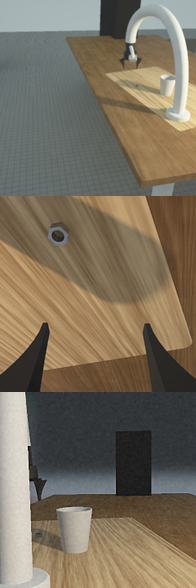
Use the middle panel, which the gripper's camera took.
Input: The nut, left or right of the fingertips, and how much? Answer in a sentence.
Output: Measured left/right from the fingertips, the nut sits 35 mm to the left.
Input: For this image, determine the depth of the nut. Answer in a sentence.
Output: The distance between the lens and the nut is 181 mm.
